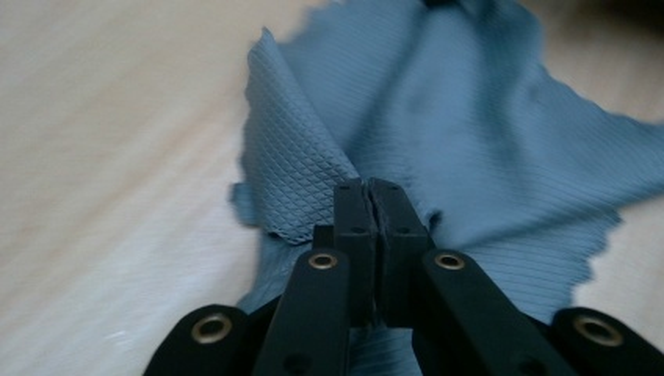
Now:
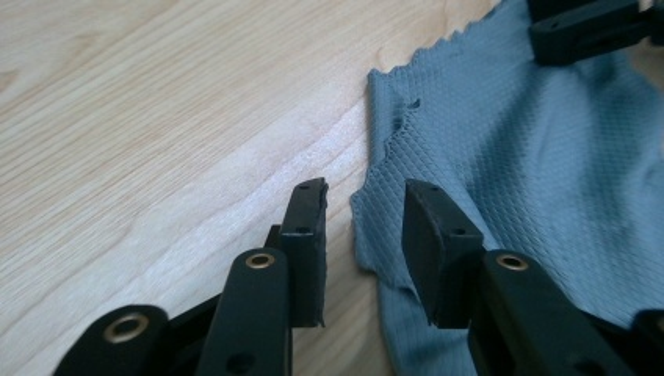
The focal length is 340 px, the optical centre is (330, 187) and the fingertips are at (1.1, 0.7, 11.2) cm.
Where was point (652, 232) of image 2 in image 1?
[539, 143]
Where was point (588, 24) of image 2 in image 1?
out of view
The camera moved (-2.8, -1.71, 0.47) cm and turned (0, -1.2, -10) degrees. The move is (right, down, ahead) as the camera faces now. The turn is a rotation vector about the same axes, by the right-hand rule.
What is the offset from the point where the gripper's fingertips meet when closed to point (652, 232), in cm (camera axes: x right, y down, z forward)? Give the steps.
In image 1: (539, 143)
Lens distortion: small
With the camera's turn undone = (539, 143) rotated by (0, 1.2, 10) degrees = (553, 180)
Disparity in x = 553 - 652 = -99 px
Pixels from centre = 553 - 330 = 223 px
Depth = (focal length · move right - pixels from centre · move ahead) / disparity = (340 · (-2.8) - 223 · 0.47) / (-99) = (-952 - 104.81) / (-99) = -1056.81 / (-99) = 10.7 cm
Right of the camera = (x - centre x) · depth / focal length = (652 - 330) · 10.7 / 340 = 10.1 cm
Down from the camera = (y - centre y) · depth / focal length = (232 - 187) · 10.7 / 340 = 1.4 cm
From the fingertips = (right, down, depth) - fingertips = (10.1, 1.4, 10.7) - (1.1, 0.7, 11.2) = (9.0, 0.7, -0.5) cm
Between the fingers? no
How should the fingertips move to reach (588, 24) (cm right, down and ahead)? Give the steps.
In image 1: out of view, so can't triangulate
Estimated depth ≈ 14.5 cm
Right of the camera = (x - centre x) · depth / focal length = (588 - 330) · 14.5 / 340 = 11.0 cm
Down from the camera = (y - centre y) · depth / focal length = (24 - 187) · 14.5 / 340 = -7.0 cm
From the fingertips = (right, down, depth) - fingertips = (11.0, -7.0, 14.5) - (1.1, 0.7, 11.2) = (9.9, -7.7, 3.3) cm
Between the fingers? no
